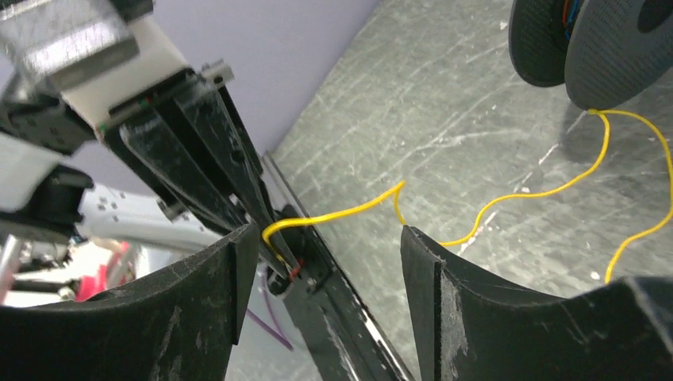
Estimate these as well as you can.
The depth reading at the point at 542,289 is 35cm.
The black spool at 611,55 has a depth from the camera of 29cm.
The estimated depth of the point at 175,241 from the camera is 49cm.
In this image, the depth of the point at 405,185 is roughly 52cm.
